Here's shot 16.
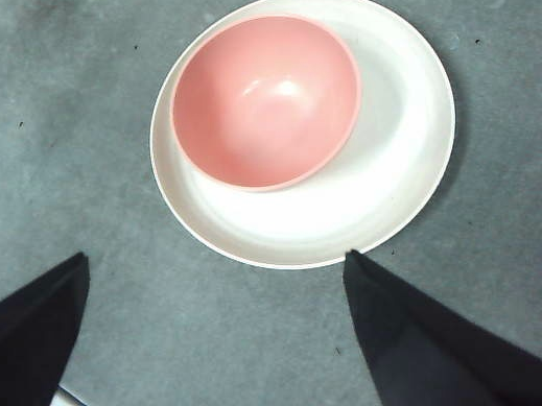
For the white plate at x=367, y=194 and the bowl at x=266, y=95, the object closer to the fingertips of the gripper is the white plate.
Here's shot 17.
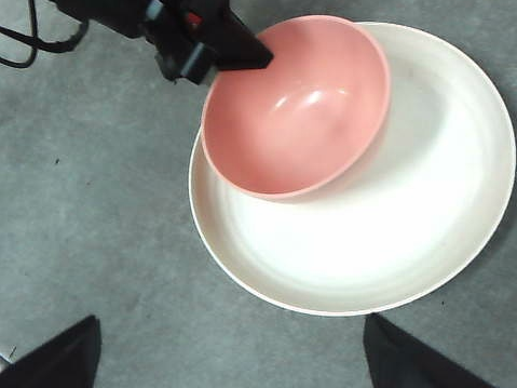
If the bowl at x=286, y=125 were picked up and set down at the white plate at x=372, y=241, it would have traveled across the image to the right.
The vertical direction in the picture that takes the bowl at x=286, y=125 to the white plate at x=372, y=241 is down.
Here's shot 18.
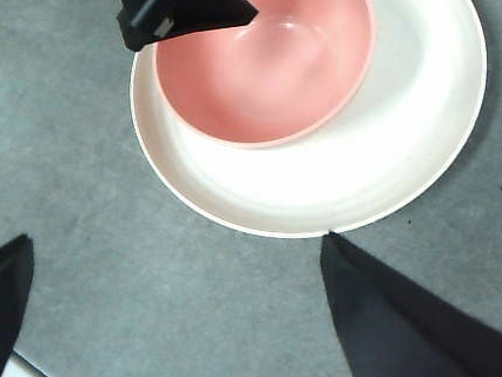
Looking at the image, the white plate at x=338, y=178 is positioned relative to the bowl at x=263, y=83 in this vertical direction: down.
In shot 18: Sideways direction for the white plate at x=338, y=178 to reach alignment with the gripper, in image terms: left.
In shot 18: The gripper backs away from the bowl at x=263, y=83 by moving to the left.
